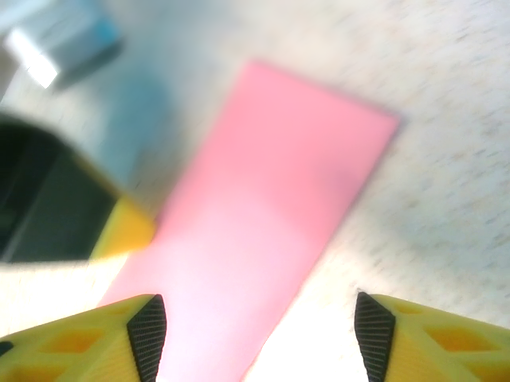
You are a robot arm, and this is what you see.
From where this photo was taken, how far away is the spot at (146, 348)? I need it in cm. about 8.1 cm
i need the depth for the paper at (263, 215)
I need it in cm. about 18.4 cm
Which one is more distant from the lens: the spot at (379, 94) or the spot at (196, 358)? the spot at (196, 358)
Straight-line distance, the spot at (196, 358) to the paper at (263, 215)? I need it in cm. about 10.0 cm
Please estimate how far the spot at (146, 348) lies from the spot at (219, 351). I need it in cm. about 12.1 cm
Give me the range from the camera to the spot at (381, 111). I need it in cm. about 16.4 cm
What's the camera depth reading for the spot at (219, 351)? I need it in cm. about 18.8 cm
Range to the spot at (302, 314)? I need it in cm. about 17.2 cm
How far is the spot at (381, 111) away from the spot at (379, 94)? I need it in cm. about 1.0 cm
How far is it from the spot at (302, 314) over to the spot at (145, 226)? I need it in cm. about 10.2 cm
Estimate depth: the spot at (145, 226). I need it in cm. about 18.0 cm
